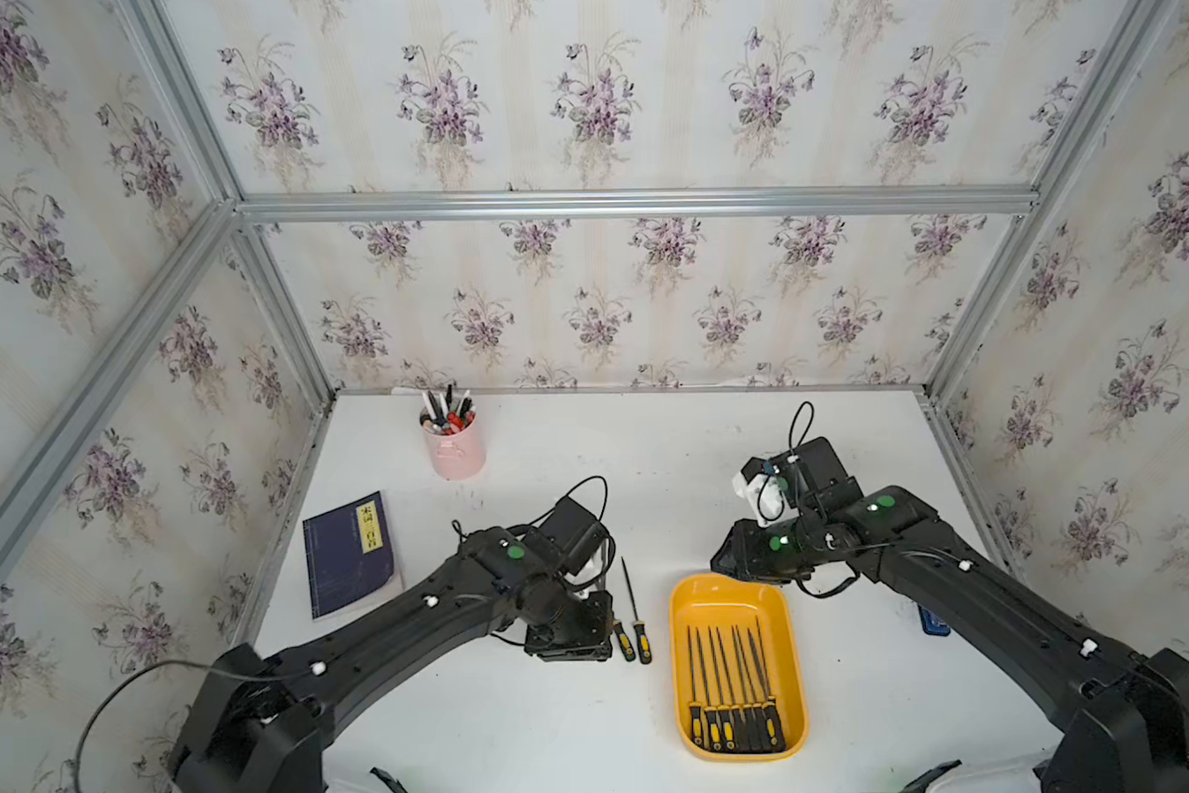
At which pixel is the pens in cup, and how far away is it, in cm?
(444, 415), 106.3 cm
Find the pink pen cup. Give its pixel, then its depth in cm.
(460, 455), 103.8 cm
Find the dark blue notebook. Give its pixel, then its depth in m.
(348, 545), 1.002 m
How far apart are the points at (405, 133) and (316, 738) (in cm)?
80.9
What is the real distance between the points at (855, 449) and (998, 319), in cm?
32.2
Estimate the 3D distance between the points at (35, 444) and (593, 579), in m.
0.569
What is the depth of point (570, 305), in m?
1.134
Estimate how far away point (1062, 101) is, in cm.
88.1
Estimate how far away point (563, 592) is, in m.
0.681
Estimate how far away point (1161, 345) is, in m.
0.796
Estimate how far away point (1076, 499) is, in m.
0.934
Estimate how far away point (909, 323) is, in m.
1.167
